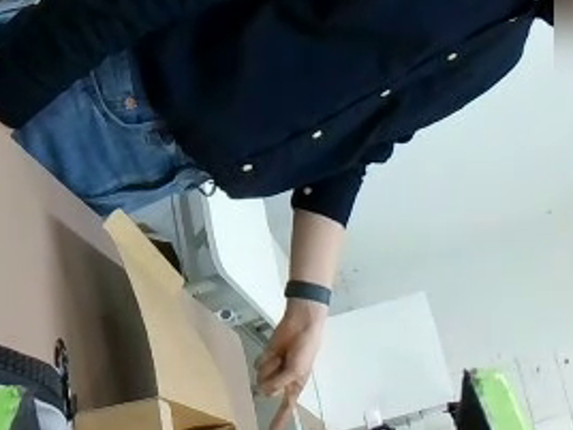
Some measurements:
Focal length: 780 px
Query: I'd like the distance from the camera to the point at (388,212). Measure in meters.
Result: The depth is 3.42 meters.
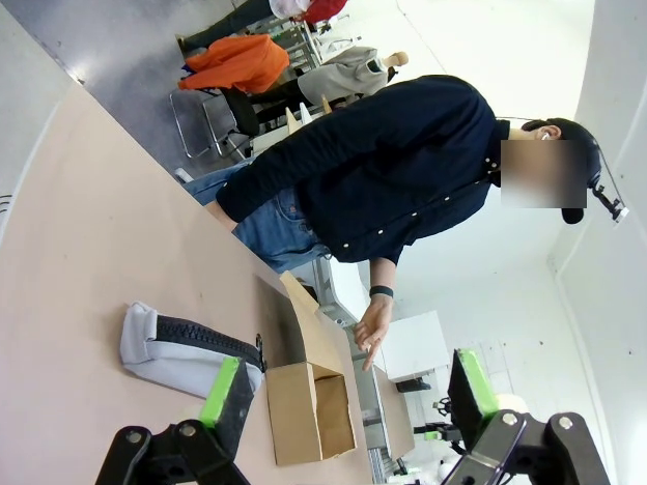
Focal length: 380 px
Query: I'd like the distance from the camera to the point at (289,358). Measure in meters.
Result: The depth is 0.79 meters.
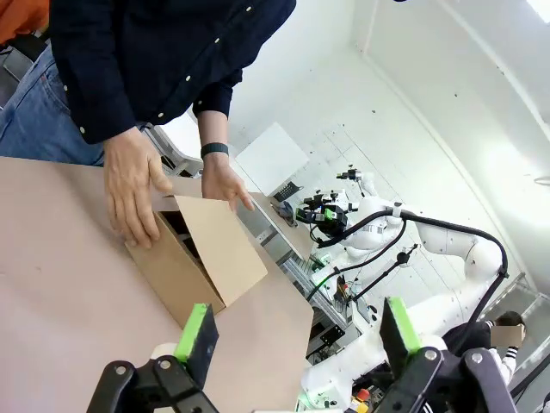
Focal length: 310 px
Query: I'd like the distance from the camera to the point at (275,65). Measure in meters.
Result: The depth is 2.76 meters.
